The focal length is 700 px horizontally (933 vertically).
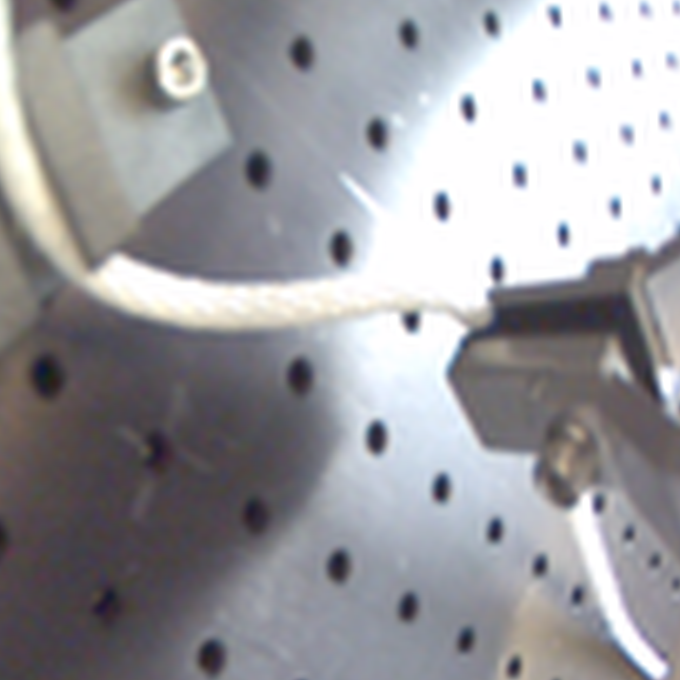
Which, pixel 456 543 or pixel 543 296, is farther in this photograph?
pixel 456 543

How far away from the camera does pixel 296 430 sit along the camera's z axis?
155 millimetres

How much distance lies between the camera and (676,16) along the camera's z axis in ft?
0.92

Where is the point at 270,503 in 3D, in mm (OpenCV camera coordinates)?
(-15, 27, 150)

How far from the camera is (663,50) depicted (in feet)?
0.88

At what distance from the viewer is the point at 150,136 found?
131 mm

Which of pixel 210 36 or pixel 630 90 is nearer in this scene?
pixel 210 36

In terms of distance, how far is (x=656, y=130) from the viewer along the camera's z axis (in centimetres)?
26.2

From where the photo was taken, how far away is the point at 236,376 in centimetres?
14.6

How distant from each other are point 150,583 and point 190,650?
1.5 centimetres

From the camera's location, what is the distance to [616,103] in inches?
9.53

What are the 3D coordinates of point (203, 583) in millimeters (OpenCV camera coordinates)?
(-28, 38, 140)

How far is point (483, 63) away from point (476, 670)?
0.13m

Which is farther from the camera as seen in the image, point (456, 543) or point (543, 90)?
point (543, 90)

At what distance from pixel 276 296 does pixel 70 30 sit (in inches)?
2.23

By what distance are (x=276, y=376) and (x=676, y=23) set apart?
23.8 cm

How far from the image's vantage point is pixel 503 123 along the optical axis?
0.658ft

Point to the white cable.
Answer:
(203, 296)
